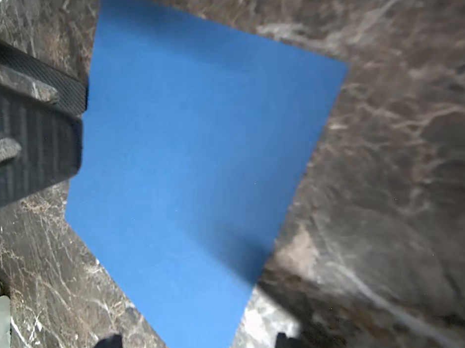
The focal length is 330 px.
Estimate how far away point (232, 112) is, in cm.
11.1
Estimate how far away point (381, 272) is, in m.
0.08
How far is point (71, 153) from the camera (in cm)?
8.9
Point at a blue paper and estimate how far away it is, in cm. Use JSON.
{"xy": [213, 102], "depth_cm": 11.6}
